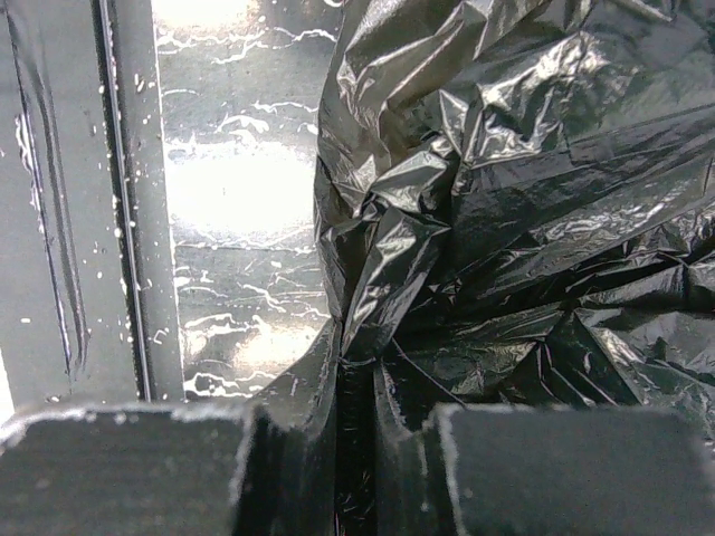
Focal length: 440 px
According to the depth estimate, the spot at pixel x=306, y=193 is 37 centimeters from the camera.
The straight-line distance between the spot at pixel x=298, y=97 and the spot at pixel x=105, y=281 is 23 centimeters.
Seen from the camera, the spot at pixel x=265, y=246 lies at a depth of 38 centimeters.
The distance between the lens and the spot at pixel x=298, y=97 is 35 centimeters.
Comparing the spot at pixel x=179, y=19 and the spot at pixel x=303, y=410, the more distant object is the spot at pixel x=179, y=19.
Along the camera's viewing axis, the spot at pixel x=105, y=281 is 38 centimeters out.
